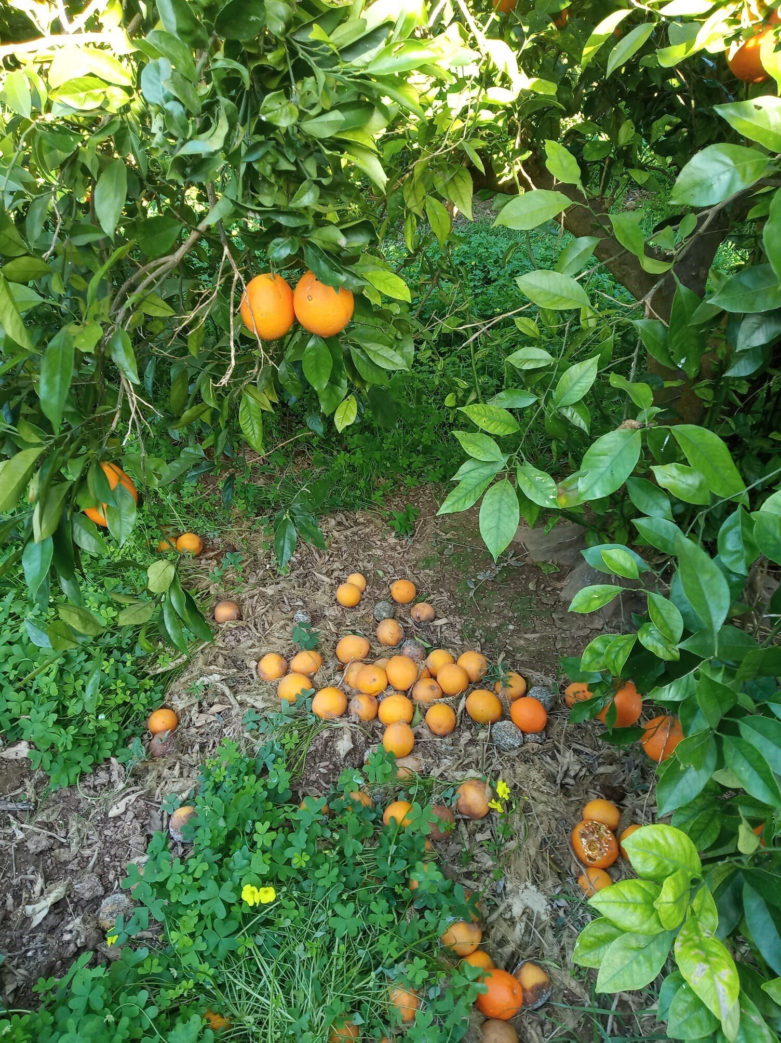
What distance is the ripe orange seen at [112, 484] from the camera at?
Approx. 100.8 cm
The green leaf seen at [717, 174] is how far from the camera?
Approx. 74.6 cm
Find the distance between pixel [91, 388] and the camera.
Approx. 106.4 cm
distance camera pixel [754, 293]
Approx. 80.7 cm
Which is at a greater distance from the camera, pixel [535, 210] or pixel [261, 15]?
Pixel [535, 210]
